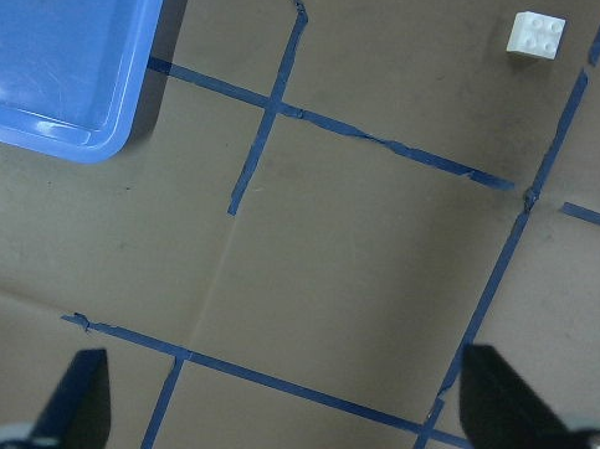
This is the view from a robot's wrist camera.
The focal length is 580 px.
To grasp the block at pixel (536,36), the gripper must open about 4 cm.
